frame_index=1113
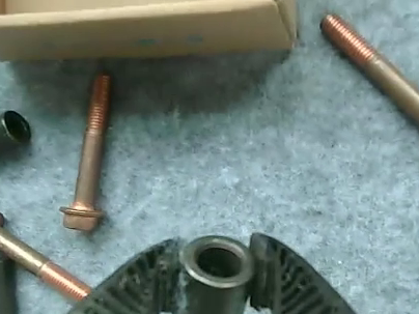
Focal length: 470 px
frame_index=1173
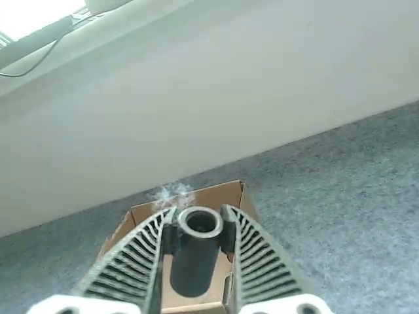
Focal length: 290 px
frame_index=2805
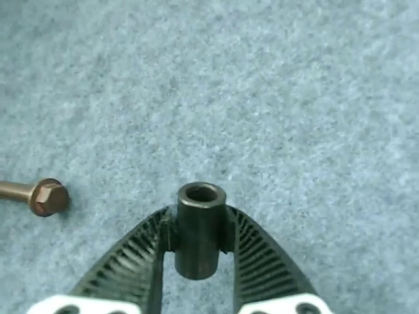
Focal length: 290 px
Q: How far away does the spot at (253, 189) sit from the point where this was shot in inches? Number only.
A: 5.6
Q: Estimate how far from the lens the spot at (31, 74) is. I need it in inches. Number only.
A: 7.4
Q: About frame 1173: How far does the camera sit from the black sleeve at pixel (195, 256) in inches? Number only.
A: 4.5
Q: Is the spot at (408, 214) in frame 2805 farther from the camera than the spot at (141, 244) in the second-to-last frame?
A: yes
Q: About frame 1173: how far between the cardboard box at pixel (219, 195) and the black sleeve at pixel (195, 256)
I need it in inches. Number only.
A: 8.5
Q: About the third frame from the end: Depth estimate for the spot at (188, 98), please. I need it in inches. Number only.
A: 8.6
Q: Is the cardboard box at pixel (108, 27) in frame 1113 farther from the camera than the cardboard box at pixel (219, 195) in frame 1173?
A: no
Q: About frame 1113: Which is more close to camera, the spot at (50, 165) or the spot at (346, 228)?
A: spot at (346, 228)
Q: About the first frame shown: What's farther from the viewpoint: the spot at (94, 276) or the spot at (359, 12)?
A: spot at (94, 276)
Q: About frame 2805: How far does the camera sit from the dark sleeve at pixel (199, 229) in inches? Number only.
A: 4.2
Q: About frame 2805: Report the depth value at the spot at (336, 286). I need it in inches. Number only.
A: 5.0
